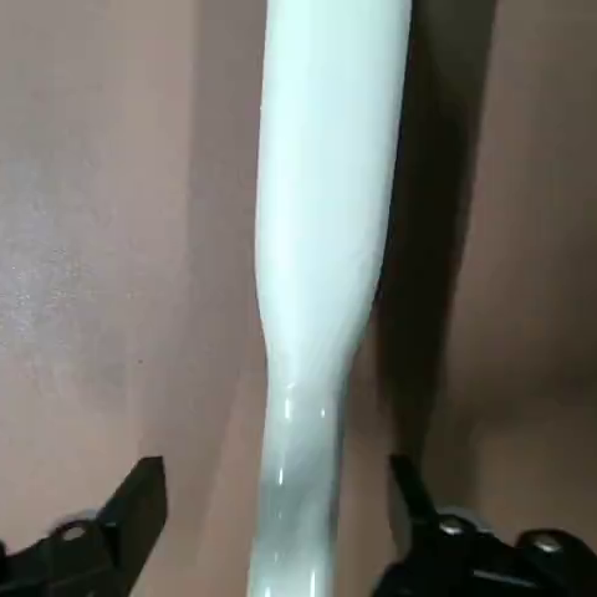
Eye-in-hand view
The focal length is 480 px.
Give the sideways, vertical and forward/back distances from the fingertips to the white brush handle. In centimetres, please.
1.6cm right, 12.0cm up, 2.1cm back
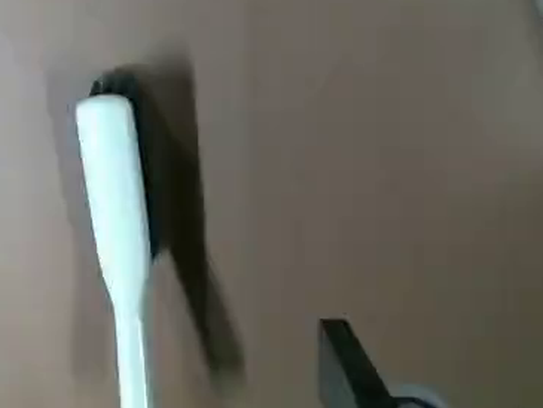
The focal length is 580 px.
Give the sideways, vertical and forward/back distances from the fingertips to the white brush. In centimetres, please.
4.6cm left, 3.5cm up, 22.5cm forward
